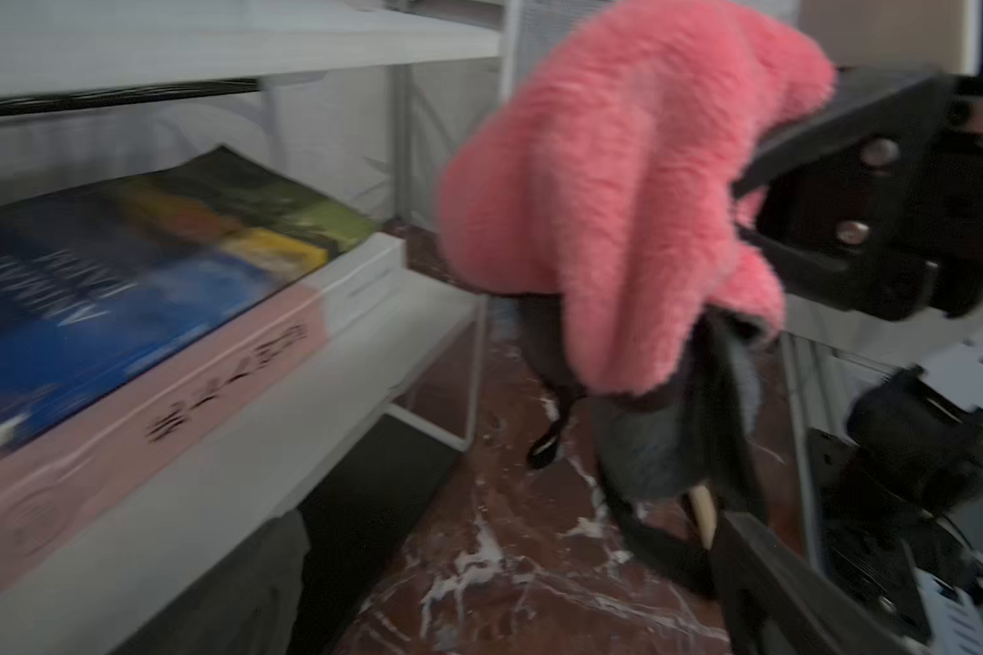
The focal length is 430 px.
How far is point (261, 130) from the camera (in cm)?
59.7
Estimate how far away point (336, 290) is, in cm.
27.6
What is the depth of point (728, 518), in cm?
8.7
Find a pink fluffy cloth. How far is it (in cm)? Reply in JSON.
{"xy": [588, 207], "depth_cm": 8.7}
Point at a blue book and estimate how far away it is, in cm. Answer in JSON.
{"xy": [50, 293], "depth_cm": 20.1}
